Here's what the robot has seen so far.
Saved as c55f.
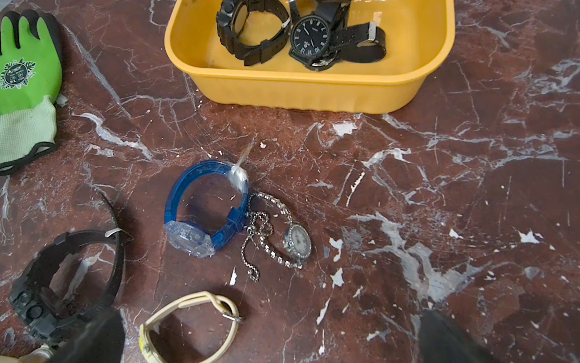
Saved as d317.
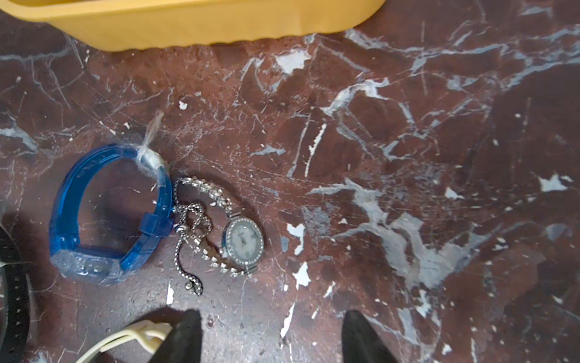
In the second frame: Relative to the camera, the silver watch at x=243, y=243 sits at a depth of 17cm.
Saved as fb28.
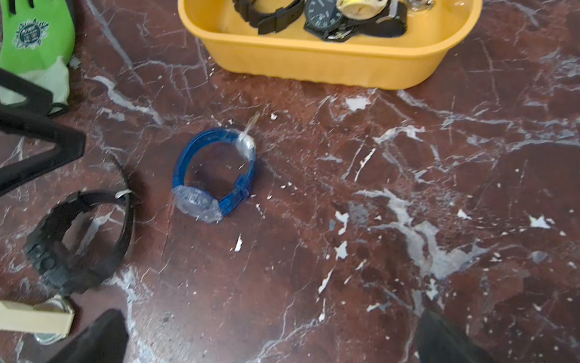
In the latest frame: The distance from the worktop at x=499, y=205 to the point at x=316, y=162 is 14cm.
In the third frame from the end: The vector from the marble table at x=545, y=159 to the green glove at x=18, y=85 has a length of 55cm.
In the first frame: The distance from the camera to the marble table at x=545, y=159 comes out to 26cm.
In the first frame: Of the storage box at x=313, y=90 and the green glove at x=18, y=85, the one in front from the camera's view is the storage box.
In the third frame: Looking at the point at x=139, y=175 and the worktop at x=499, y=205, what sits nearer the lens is the worktop at x=499, y=205.
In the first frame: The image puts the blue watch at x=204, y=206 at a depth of 27cm.
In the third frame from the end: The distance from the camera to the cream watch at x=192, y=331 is 24cm.
